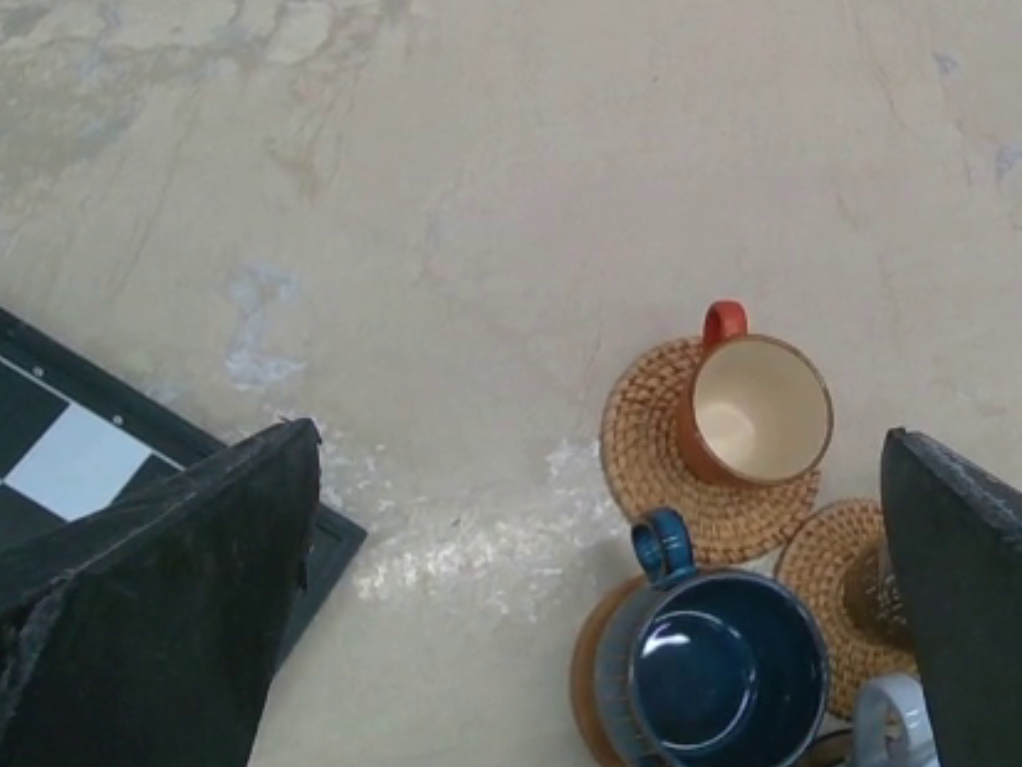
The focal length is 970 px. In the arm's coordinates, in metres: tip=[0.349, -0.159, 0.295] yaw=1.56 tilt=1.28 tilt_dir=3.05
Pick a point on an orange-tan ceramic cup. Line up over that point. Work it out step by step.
Orange-tan ceramic cup: pixel (753, 402)
Spot straight below the gripper: (447, 625)
Error right in the picture ≈ 0.113 m
Error up in the picture ≈ 0.085 m
Picture right, in the arm's axes = (cos(yaw), sin(yaw)) = (cos(1.56), sin(1.56)) = (0.011, 1.000)
Picture up, in the arm's axes = (-sin(yaw), cos(yaw)) = (-1.000, 0.011)
Move = error right * picture right + error up * picture up = 0.113 * (0.011, 1.000) + 0.085 * (-1.000, 0.011) = (-0.084, 0.114) m
Goal = tip + move = (0.349, -0.159) + (-0.084, 0.114) = (0.265, -0.045) m
Length of the move = sqrt((-0.084)^2 + 0.114^2) = 0.142 m
Lined up before moving (within 0.02 m)? 0.142 >= 0.02, so no
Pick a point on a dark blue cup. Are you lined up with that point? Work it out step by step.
Dark blue cup: pixel (711, 686)
Spot straight below the gripper: (447, 625)
Error right in the picture ≈ 0.108 m
Error up in the picture ≈ -0.023 m
Picture right, in the arm's axes = (cos(yaw), sin(yaw)) = (cos(1.56), sin(1.56)) = (0.011, 1.000)
Picture up, in the arm's axes = (-sin(yaw), cos(yaw)) = (-1.000, 0.011)
Move = error right * picture right + error up * picture up = 0.108 * (0.011, 1.000) + (-0.023) * (-1.000, 0.011) = (0.024, 0.108) m
Goal = tip + move = (0.349, -0.159) + (0.024, 0.108) = (0.373, -0.051) m
Length of the move = sqrt(0.024^2 + 0.108^2) = 0.111 m
Lined up (within 0.02 m)? 0.111 >= 0.02, so no
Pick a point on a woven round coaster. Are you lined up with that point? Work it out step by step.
Woven round coaster: pixel (738, 525)
Spot straight below the gripper: (447, 625)
Error right in the picture ≈ 0.126 m
Error up in the picture ≈ 0.045 m
Picture right, in the arm's axes = (cos(yaw), sin(yaw)) = (cos(1.56), sin(1.56)) = (0.011, 1.000)
Picture up, in the arm's axes = (-sin(yaw), cos(yaw)) = (-1.000, 0.011)
Move = error right * picture right + error up * picture up = 0.126 * (0.011, 1.000) + 0.045 * (-1.000, 0.011) = (-0.044, 0.126) m
Goal = tip + move = (0.349, -0.159) + (-0.044, 0.126) = (0.305, -0.033) m
Length of the move = sqrt((-0.044)^2 + 0.126^2) = 0.133 m
Lined up (within 0.02 m)? 0.133 >= 0.02, so no
